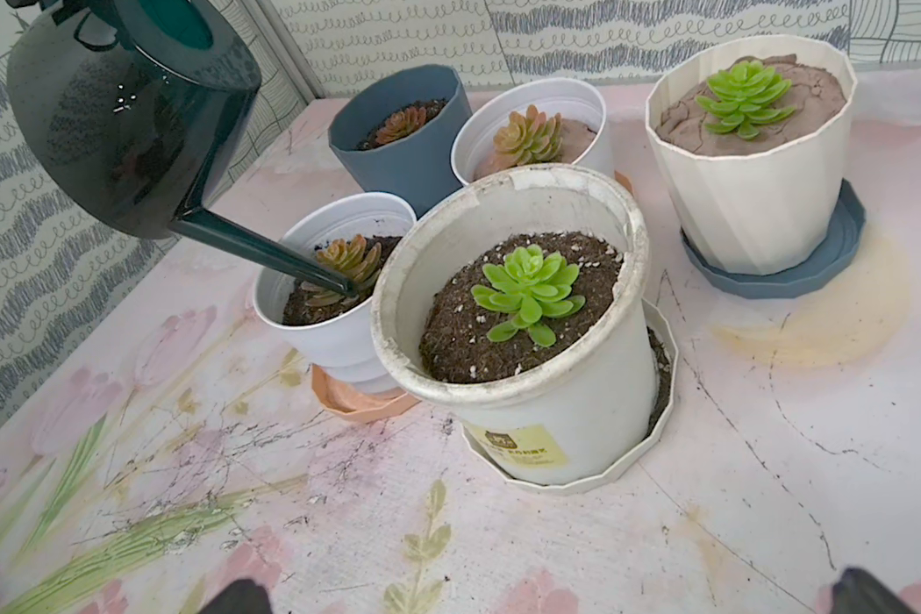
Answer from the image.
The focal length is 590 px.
The camera is separated from the green succulent at (745,87) by 39.8cm.
The estimated depth of the small white pot at (756,203) from the camera is 38.4cm.
The small white pot at (756,203) measures 13.3cm across.
